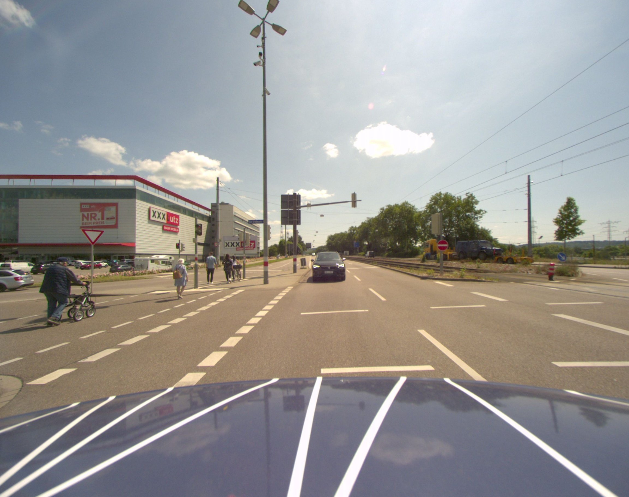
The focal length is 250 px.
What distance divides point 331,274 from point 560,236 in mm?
35247

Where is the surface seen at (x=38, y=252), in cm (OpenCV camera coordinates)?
(-8574, 128, 7924)

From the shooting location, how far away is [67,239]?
79225 mm

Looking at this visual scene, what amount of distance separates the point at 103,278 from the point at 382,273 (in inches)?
900

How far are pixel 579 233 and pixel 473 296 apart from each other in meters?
34.0

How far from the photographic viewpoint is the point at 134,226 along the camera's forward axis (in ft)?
260

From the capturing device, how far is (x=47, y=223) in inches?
3128

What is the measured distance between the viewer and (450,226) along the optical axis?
49.6 m

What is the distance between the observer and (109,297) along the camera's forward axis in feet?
36.9

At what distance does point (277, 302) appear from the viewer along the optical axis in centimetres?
844

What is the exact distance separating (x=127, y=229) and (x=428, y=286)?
93.6 meters

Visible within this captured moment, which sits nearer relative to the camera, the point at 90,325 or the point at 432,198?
the point at 90,325

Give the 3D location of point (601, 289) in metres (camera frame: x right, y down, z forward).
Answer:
(11.29, 1.60, 9.45)

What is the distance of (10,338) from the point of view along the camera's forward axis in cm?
573

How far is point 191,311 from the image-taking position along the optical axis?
7.84 m

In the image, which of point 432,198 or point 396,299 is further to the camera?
point 432,198

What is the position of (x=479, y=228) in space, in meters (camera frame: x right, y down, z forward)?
(31.02, -3.82, 45.93)

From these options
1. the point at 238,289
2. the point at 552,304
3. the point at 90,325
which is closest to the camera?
the point at 90,325

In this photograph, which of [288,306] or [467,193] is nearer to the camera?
[288,306]

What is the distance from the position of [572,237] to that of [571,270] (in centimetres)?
2351

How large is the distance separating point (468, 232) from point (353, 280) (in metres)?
41.5

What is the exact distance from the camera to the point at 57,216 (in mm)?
79483

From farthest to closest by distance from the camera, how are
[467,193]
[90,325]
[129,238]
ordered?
[129,238]
[467,193]
[90,325]
